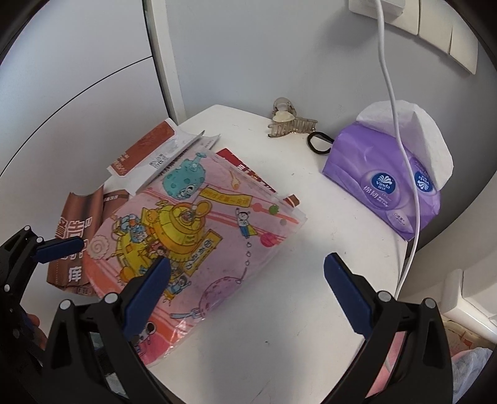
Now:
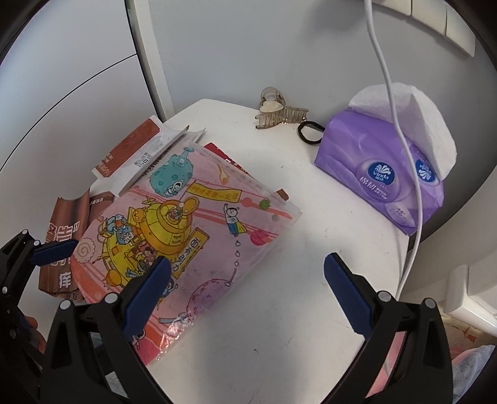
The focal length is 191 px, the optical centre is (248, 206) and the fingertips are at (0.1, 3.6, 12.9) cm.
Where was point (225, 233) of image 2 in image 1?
[237, 234]
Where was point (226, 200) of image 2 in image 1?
[237, 205]
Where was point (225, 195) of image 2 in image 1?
[237, 199]
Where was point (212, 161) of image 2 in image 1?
[223, 167]
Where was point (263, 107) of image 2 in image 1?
[276, 116]
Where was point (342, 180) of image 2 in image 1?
[348, 188]
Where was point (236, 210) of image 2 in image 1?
[247, 214]
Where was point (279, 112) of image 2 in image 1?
[290, 123]
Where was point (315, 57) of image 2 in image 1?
[326, 72]
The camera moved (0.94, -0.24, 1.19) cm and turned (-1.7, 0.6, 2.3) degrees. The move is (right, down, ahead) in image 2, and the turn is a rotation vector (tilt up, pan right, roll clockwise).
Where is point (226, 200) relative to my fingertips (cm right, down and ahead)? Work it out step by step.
In image 1: (237, 205)
Lens distortion: small
Without the rotation = (237, 205) rotated by (1.7, -0.6, -2.3) degrees = (235, 200)
Shift in x = 235 - 226 = 9 px, too small to triangulate
Estimated depth: about 14.7 cm
Right of the camera = (x - centre x) * depth / focal length = (226 - 248) * 14.7 / 191 = -1.7 cm
Down from the camera = (y - centre y) * depth / focal length = (200 - 206) * 14.7 / 191 = -0.5 cm
From the fingertips = (right, down, depth) - fingertips = (-1.7, -0.5, 14.7) - (0.1, 3.6, 12.9) = (-1.8, -4.1, 1.8) cm
Between the fingers? no
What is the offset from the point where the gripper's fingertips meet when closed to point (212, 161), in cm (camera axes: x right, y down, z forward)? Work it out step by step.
In image 1: (223, 167)
Lens distortion: too large to triangulate
Estimated depth: about 16.8 cm
Right of the camera: about -3.3 cm
Down from the camera: about -4.2 cm
From the fingertips = (right, down, depth) - fingertips = (-3.3, -4.2, 16.8) - (0.1, 3.6, 12.9) = (-3.4, -7.8, 3.9) cm
Between the fingers? no
